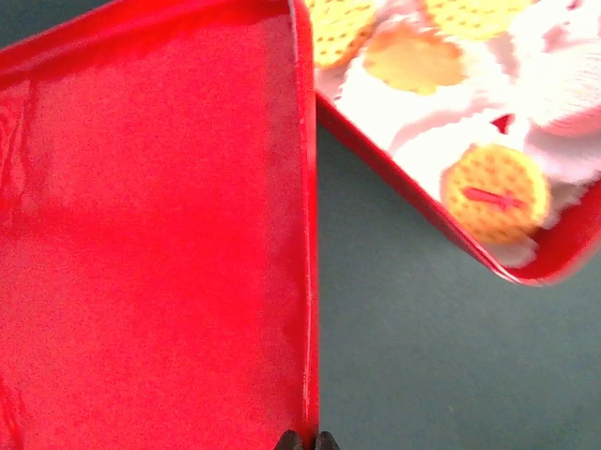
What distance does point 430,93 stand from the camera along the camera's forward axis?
0.189m

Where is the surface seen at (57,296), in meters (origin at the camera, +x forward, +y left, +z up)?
(0.170, 0.101, -0.030)

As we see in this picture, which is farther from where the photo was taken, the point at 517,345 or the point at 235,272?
the point at 517,345

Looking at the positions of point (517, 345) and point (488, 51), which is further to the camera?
point (517, 345)

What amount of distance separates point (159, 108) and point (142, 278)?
0.061 metres

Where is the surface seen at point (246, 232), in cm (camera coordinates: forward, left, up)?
(12.9, 1.7, -0.2)

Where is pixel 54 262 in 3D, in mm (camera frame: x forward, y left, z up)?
(170, 102, -16)

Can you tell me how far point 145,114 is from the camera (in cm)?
14.6

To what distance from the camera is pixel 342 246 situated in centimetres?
22.2

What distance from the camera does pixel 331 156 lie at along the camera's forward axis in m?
0.214

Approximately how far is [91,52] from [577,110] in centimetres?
20.8

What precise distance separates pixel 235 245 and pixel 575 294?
19.6cm

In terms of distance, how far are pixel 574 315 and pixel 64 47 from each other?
278mm

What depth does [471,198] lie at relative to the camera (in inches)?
7.59

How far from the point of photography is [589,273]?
21.6 cm

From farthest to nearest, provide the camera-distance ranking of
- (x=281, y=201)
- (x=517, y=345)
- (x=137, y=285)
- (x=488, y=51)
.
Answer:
(x=517, y=345) → (x=488, y=51) → (x=137, y=285) → (x=281, y=201)

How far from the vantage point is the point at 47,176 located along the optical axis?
0.169 m

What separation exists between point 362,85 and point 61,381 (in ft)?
0.599

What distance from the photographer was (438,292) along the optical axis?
0.224 m

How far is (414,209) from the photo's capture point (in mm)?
216

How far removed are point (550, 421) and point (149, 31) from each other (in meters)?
0.286

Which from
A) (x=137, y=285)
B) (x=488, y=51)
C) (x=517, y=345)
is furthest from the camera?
(x=517, y=345)
